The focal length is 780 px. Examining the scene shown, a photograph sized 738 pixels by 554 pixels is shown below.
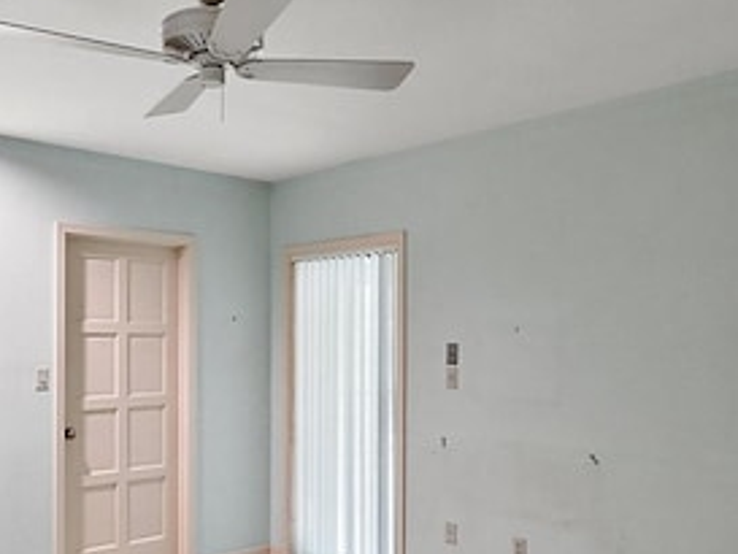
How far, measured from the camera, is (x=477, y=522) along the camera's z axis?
4.04 m

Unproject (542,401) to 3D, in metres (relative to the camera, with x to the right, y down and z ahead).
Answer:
(0.80, 0.61, 3.87)

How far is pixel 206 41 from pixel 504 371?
2390 millimetres

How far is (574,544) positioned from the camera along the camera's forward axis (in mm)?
3682

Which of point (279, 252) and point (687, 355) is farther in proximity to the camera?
point (279, 252)

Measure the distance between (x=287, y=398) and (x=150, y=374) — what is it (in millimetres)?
918

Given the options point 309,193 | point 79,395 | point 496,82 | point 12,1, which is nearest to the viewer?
point 12,1

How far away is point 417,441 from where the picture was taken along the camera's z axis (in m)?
4.33

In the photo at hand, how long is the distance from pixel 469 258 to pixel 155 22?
83.8 inches

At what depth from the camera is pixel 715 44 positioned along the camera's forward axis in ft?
10.2

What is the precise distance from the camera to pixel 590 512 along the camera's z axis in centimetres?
365

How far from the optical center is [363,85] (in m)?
2.46

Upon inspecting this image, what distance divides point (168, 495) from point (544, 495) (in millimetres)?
2215

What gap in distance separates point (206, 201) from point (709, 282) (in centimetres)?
280

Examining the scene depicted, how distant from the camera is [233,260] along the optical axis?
497 cm

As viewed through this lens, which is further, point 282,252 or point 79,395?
point 282,252

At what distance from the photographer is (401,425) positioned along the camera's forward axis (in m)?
4.39

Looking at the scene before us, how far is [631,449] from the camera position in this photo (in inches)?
140

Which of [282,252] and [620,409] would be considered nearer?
[620,409]

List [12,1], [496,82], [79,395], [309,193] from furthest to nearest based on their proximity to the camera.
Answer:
[309,193], [79,395], [496,82], [12,1]

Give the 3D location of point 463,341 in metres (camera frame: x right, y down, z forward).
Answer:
(0.47, 0.35, 4.20)

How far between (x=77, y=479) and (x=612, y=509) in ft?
9.09

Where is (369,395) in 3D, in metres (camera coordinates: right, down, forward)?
(-0.02, 0.72, 4.69)
